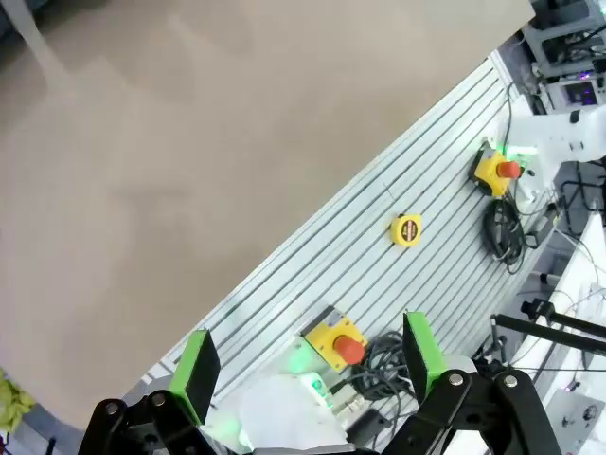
> Where along the depth axis is the red-button stop box at column 336, row 343, counting from the camera in mm?
about 525 millimeters
> Where along the depth axis is the yellow tape measure at column 406, row 230, counting from the camera in mm?
about 614 millimeters
> Where along the depth axis is the spot at column 293, row 27, counting from the camera in mm?
about 372 millimeters
> Where along the depth axis is the spot at column 17, row 155, counting from the camera in mm?
about 266 millimeters
> Where along the depth axis is the spot at column 361, row 164, counting from the camera in mm?
about 428 millimeters
> Where along the depth axis is the spot at column 187, row 139, counting from the camera in mm?
about 343 millimeters
> What distance separates the yellow tape measure at column 406, row 230 from the spot at column 525, row 225 in mm?
about 430 millimeters
> So how far away from us is the spot at column 525, row 225 in this picture in mm?
about 782 millimeters
